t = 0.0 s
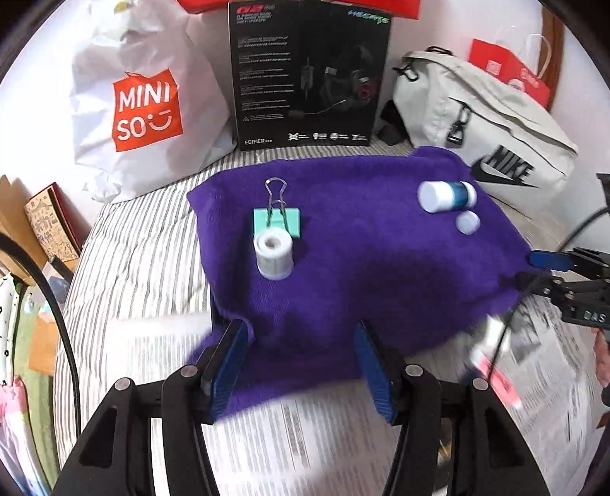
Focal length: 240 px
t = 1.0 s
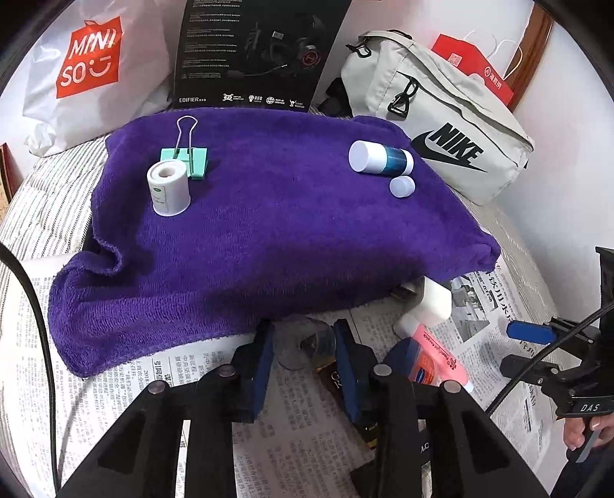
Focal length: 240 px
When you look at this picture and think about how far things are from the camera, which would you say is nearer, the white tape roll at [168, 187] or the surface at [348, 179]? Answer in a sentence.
Measured from the camera, the closer of the white tape roll at [168, 187] and the surface at [348, 179] is the white tape roll at [168, 187].
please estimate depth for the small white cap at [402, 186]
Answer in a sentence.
The small white cap at [402, 186] is at a depth of 22.3 cm.
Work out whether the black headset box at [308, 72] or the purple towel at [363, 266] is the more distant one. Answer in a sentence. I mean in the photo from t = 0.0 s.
As for the black headset box at [308, 72] and the purple towel at [363, 266], the farther away is the black headset box.
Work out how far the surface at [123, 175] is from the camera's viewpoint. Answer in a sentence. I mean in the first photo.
Relative to the camera, the surface at [123, 175] sits at a depth of 22.3 cm.
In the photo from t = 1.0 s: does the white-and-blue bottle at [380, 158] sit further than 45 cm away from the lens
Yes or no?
No.
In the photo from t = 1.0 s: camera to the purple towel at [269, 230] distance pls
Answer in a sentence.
From where the picture was taken, the purple towel at [269, 230] is about 16.1 cm away.
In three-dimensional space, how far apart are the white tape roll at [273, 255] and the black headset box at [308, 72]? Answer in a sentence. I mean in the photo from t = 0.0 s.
The estimated distance from the black headset box at [308, 72] to the white tape roll at [273, 255] is 25.1 cm.
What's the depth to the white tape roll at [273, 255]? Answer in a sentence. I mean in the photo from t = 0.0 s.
The white tape roll at [273, 255] lies at roughly 17.0 cm from the camera.
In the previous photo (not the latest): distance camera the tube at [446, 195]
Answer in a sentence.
Looking through the camera, the tube at [446, 195] is about 23.0 cm away.
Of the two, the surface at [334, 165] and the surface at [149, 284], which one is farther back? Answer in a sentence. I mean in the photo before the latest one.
Between the surface at [149, 284] and the surface at [334, 165], the one that lies farther from the camera is the surface at [334, 165].
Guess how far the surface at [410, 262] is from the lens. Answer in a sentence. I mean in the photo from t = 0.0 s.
In camera coordinates, the surface at [410, 262] has a depth of 20.6 cm.
